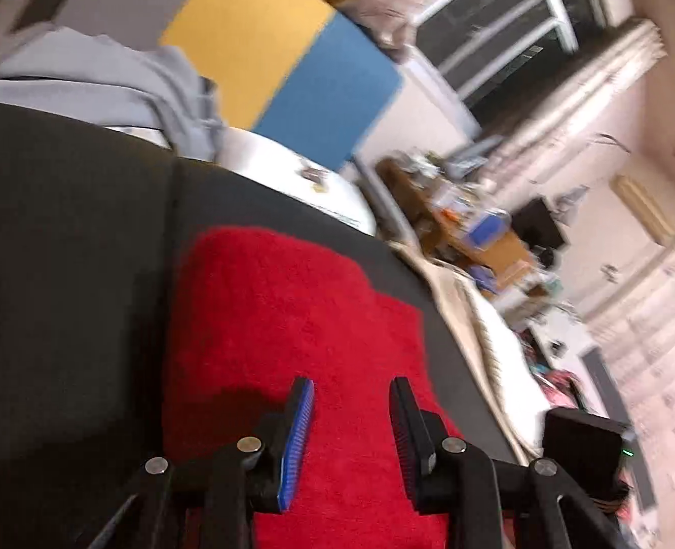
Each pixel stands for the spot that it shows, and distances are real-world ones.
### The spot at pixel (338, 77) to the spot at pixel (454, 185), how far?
77.2 cm

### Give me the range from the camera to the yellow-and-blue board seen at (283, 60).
72.6 cm

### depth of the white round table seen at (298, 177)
75.3 cm

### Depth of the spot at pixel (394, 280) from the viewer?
56.4 cm

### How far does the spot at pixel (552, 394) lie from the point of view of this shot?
114.5 cm

